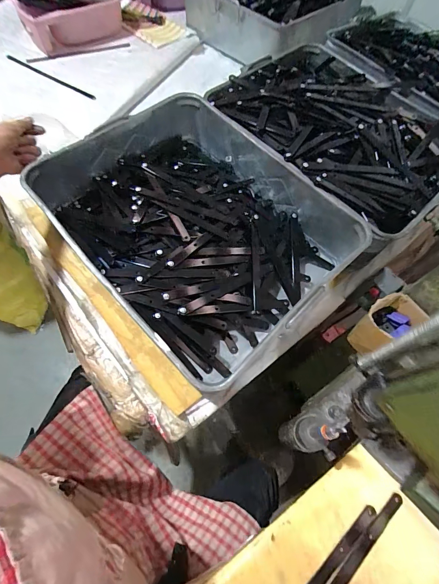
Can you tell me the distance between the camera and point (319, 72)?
745mm

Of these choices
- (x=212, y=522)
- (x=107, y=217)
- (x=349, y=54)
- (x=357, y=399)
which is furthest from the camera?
(x=349, y=54)

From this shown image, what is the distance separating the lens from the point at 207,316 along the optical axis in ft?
1.843

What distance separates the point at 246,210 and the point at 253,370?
1.049 ft

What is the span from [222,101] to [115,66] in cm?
48.7

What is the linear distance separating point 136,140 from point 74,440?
0.594 meters

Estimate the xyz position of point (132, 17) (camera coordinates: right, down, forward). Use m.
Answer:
(-0.289, -0.914, 1.062)

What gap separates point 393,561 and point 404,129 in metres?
0.748

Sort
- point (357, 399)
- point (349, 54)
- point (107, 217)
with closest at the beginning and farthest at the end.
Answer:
point (357, 399) < point (107, 217) < point (349, 54)

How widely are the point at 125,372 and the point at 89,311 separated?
0.135 meters

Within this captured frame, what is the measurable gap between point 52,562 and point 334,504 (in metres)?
0.360

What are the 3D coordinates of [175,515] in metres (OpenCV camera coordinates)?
(-0.078, 0.402, 0.573)

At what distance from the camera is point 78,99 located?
0.912m

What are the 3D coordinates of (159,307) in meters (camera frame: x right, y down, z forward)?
(-0.104, 0.026, 0.554)

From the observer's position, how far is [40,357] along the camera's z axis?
139.6 centimetres

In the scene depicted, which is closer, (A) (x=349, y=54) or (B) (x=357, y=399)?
(B) (x=357, y=399)

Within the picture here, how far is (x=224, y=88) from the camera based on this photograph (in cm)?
72.0

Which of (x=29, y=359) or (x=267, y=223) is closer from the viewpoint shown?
(x=267, y=223)

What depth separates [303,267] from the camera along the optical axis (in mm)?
651

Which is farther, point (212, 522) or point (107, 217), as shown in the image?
point (107, 217)

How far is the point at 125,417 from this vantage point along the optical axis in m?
0.558

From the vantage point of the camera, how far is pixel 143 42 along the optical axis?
1.001 metres

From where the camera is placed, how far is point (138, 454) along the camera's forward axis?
58.4 cm
